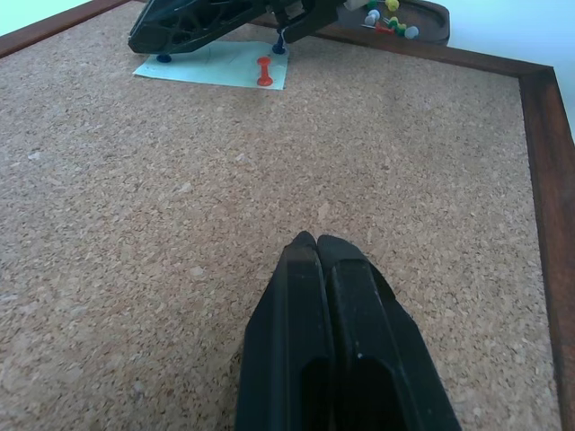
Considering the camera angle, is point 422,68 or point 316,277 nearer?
point 316,277

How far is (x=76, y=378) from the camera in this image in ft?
0.269

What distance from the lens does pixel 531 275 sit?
0.108 meters

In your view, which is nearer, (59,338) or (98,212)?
(59,338)

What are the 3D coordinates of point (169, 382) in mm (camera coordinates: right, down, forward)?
(-28, 39, 83)

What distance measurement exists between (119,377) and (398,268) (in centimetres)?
8.0

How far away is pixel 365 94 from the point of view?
17.6 cm

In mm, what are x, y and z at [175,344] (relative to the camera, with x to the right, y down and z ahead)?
(-28, 32, 89)

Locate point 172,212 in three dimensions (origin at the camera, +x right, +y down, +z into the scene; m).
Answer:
(-0.038, -0.002, 0.118)

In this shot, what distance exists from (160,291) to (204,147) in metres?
0.065

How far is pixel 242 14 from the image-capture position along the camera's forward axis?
17.4 cm

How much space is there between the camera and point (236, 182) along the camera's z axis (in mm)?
128

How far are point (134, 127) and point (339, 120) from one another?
88 mm

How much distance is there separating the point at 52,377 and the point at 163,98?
12.4 centimetres

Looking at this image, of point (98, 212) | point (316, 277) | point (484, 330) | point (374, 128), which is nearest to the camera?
point (316, 277)

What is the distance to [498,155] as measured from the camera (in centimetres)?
14.7

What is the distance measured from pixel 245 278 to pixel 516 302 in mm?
79

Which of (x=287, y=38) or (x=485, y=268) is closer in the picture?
(x=485, y=268)

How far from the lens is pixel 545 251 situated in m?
0.114

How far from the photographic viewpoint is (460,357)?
0.090 metres

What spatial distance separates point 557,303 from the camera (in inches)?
3.98

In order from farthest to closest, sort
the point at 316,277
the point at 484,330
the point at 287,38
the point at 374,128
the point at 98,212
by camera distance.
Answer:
the point at 287,38
the point at 374,128
the point at 98,212
the point at 484,330
the point at 316,277
